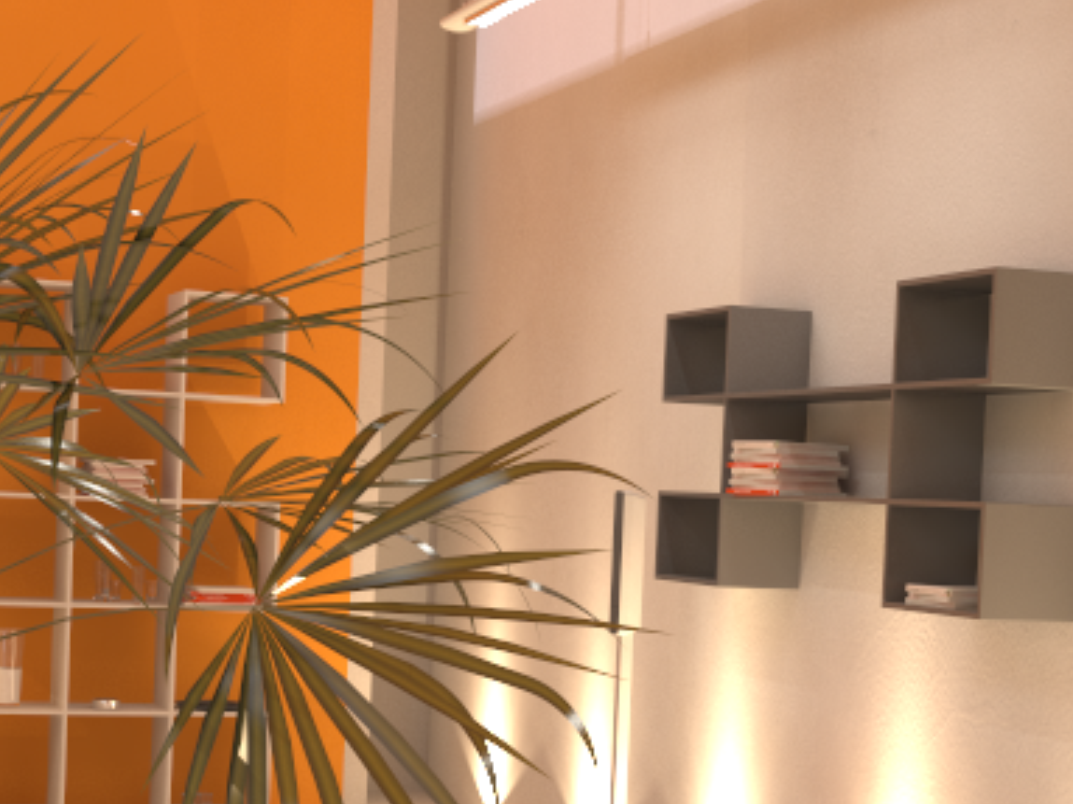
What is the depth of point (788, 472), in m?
6.78
